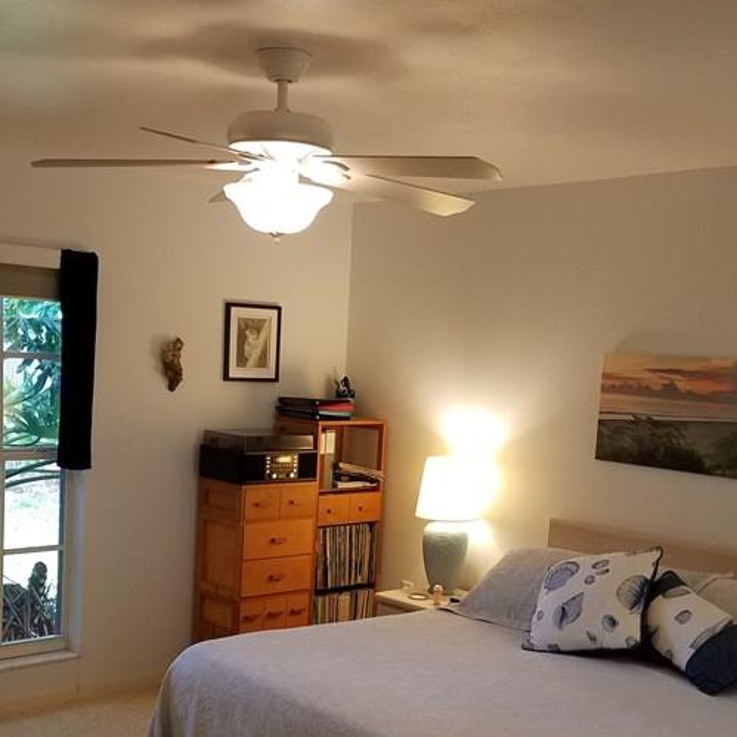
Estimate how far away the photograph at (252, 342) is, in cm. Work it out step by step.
Edges: (252, 302), (252, 382)
Real size: about 39.9 cm
Apparent size = 382 - 302 = 80 px
Focal length: about 1140 px
Depth = focal length * real size / apparent size = 1140 * 39.9 / 80 = 568.6 cm
